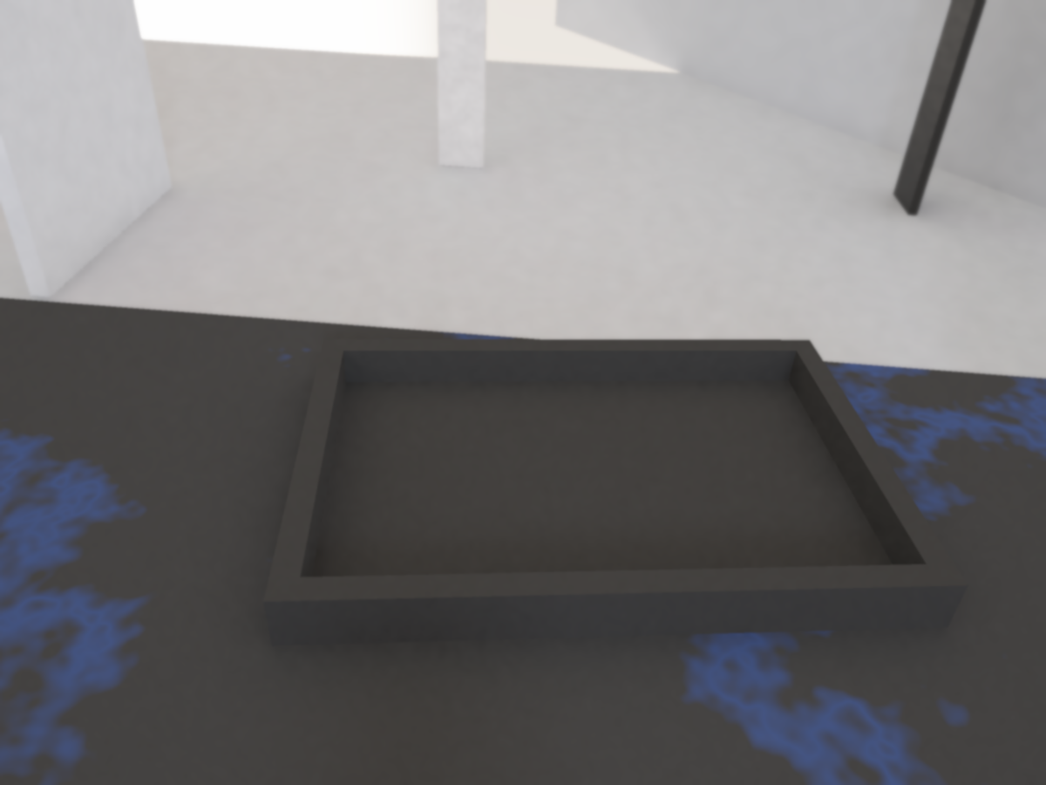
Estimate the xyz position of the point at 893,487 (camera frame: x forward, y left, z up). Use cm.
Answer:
(24.7, -10.6, -2.7)

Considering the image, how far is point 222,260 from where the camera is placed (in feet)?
7.897

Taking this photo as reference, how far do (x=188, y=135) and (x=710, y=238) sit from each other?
196.0 cm

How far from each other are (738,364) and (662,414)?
37 millimetres

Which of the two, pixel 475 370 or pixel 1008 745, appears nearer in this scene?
pixel 1008 745

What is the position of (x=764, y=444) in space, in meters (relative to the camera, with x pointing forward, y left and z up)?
(0.282, -0.078, -0.017)

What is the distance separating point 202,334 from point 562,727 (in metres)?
0.209

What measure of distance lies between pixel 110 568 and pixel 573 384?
156 millimetres

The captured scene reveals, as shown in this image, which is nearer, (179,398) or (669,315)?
(179,398)

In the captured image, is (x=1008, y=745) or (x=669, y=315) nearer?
(x=1008, y=745)

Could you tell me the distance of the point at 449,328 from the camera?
2.158m

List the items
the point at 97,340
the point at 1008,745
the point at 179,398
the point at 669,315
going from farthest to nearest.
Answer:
the point at 669,315
the point at 97,340
the point at 179,398
the point at 1008,745

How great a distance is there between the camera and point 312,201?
2764 millimetres

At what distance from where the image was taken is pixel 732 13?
3.874 metres

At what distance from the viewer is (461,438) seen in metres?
0.277

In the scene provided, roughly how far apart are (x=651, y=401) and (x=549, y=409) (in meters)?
0.036

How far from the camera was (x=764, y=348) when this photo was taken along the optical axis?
30.6cm

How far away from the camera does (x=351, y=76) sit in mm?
3949

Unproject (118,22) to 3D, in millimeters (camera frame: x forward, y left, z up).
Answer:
(2410, 1124, 1029)

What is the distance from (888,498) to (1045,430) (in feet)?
0.323

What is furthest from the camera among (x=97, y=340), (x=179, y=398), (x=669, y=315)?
(x=669, y=315)

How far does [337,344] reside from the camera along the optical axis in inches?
11.66

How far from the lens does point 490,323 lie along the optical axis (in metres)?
2.187
